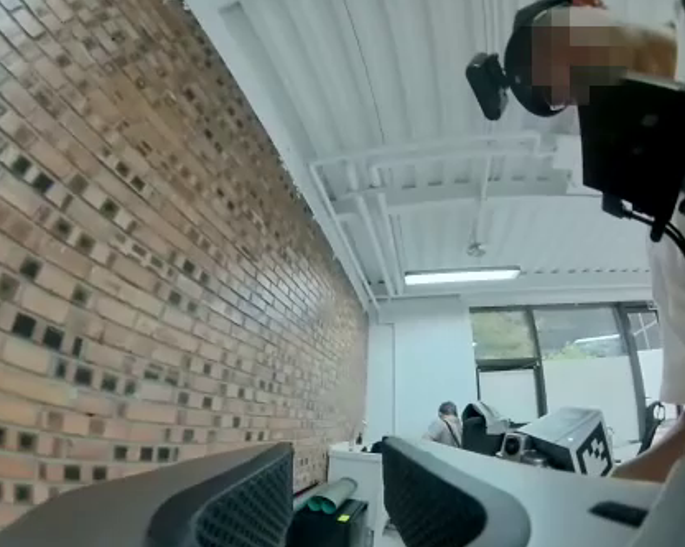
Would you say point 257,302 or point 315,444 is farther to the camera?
point 315,444

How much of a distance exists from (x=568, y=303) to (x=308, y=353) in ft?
12.87

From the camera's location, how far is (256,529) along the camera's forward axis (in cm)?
5.2

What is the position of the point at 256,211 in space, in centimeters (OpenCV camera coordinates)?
(-43.3, -32.0, 123.0)

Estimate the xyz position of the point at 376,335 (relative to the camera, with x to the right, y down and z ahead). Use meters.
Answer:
(0.473, 0.848, 3.351)

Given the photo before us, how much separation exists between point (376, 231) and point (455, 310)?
5.582ft

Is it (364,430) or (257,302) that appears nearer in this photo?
(257,302)

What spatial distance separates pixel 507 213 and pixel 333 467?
9.276 feet

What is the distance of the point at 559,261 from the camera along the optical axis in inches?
107.09

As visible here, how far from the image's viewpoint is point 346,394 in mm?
2237

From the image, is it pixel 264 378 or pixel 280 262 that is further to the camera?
pixel 280 262

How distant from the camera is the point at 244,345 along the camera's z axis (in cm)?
101.3

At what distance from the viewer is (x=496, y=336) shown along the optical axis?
3.09m

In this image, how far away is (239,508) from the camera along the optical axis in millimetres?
49

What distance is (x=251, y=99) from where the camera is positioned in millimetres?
1236

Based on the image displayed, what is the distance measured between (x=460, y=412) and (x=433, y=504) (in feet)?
10.56

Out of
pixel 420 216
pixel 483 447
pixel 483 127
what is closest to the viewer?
pixel 483 447

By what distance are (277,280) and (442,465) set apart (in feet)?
4.40

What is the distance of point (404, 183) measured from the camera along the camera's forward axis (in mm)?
2178

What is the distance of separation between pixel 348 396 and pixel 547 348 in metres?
2.87

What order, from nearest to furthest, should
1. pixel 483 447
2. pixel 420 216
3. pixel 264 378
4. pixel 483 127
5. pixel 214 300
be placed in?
pixel 214 300 < pixel 264 378 < pixel 483 447 < pixel 483 127 < pixel 420 216

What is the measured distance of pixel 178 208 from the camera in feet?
2.54

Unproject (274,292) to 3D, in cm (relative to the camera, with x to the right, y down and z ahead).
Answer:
(-36.4, 9.5, 129.9)
